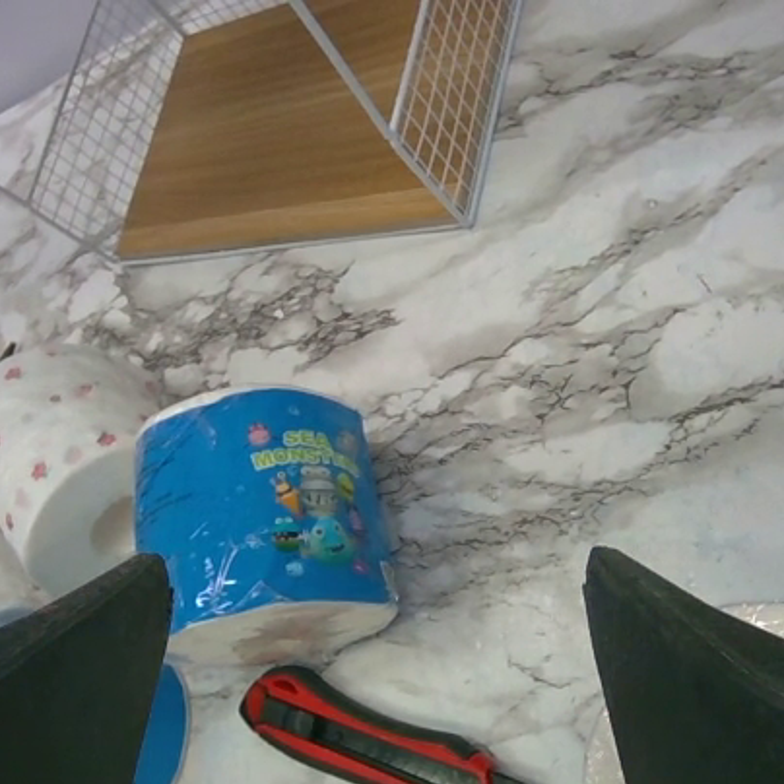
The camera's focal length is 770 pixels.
Prompt: If the robot exchanged the positions of the blue roll at pixel (259, 509) and the red knife at pixel (424, 767), would the red knife at pixel (424, 767) appear on the left or right of the blue roll at pixel (259, 509)?
Response: Left.

Prompt: Which direction, right or left, do you sweep the blue roll at pixel (259, 509) to get it closer to the gripper, as the camera sees it?
Response: Right.

